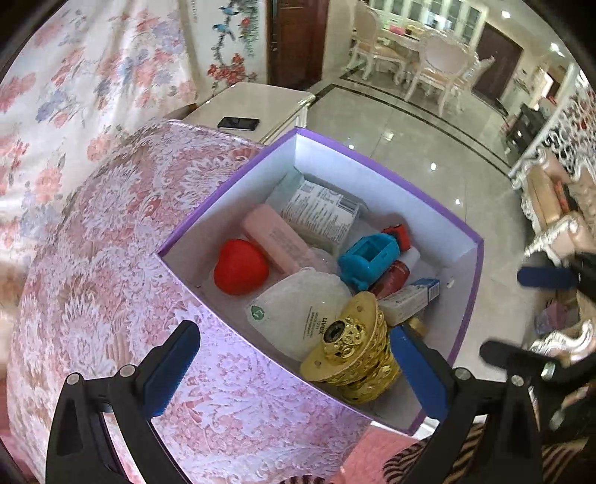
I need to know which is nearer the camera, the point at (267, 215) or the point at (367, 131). the point at (267, 215)
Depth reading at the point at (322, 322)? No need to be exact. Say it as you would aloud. two hundred forty-nine millimetres
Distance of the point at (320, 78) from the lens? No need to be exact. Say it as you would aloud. one thousand nine hundred millimetres
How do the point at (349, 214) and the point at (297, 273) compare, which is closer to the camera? the point at (297, 273)
